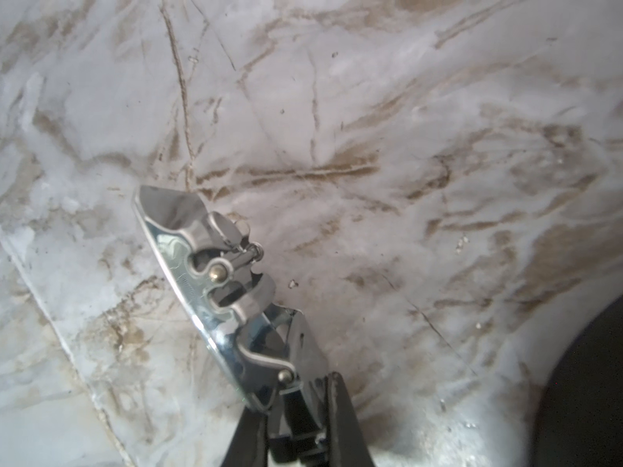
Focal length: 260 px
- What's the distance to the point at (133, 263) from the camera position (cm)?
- 11.6 centimeters
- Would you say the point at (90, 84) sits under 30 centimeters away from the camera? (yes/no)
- Yes
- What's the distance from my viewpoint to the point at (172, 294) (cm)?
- 11.3 centimeters
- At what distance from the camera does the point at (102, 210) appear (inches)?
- 4.7 inches
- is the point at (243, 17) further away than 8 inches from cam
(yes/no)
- No
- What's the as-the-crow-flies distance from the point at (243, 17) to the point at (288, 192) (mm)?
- 75 millimeters
